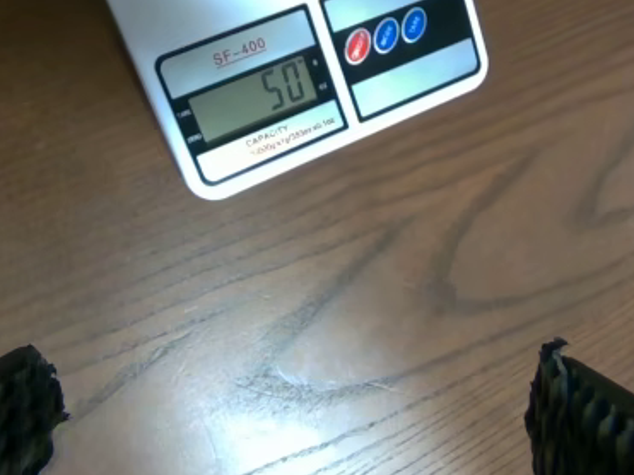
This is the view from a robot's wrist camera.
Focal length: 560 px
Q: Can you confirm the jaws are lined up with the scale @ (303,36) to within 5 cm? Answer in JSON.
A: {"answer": true}
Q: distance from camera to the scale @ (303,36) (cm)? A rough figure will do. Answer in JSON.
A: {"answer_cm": 23}
